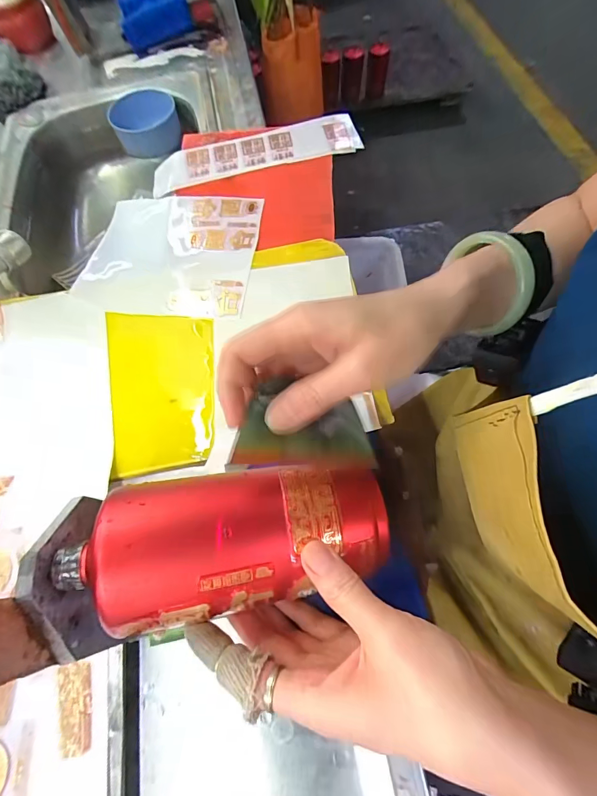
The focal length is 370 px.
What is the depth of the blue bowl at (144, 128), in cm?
63.1
